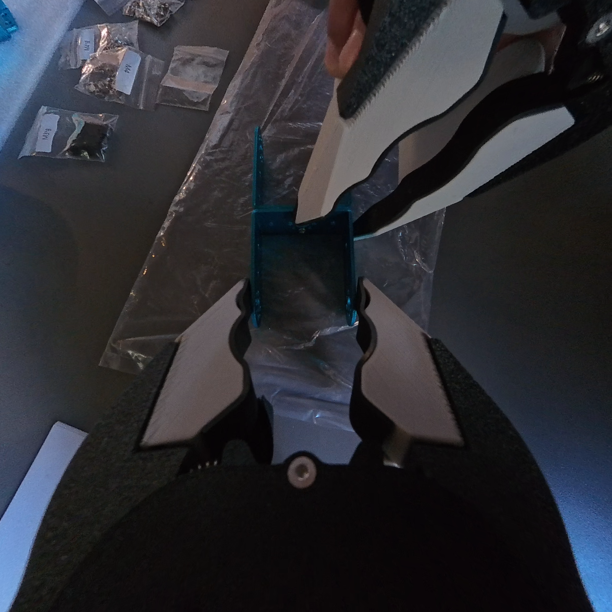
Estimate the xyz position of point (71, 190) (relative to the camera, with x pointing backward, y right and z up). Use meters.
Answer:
(-0.172, -0.157, 0.077)

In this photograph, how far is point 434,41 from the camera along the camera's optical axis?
0.065 metres

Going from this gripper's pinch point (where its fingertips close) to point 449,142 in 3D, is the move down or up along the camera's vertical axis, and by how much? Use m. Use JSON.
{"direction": "up", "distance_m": 0.056}

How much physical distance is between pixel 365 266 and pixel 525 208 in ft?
0.390

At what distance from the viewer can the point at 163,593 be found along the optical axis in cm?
3.8

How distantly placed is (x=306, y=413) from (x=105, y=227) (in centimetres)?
17.2

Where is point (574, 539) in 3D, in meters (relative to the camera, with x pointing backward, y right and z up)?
(-0.130, 0.136, -0.118)

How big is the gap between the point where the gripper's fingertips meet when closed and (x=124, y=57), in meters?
0.210

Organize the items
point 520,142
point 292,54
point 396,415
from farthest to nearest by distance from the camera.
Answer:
1. point 292,54
2. point 520,142
3. point 396,415

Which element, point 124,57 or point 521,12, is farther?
point 124,57

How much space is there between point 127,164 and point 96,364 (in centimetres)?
13.4

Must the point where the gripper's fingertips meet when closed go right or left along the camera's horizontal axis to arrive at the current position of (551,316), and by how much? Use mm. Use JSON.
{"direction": "right", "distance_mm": 150}

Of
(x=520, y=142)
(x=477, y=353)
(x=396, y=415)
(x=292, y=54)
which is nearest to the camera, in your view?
(x=396, y=415)

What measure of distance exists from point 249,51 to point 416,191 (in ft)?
0.637

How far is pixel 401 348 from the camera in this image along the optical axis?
87mm

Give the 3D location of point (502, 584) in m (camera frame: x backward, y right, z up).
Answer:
(-0.039, 0.030, -0.042)

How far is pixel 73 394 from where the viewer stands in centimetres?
14.3

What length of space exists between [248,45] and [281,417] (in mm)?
278

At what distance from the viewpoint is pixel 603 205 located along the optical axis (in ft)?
0.575

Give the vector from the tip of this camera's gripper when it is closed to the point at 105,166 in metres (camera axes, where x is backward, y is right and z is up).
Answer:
(-0.024, -0.138, 0.081)

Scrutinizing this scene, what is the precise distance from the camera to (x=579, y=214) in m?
0.173

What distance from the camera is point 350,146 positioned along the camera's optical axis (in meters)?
0.091

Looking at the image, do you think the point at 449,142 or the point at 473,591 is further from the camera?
the point at 449,142

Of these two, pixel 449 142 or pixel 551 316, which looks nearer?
pixel 449 142

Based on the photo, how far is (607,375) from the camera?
5.87 inches

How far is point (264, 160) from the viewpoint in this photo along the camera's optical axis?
0.179m
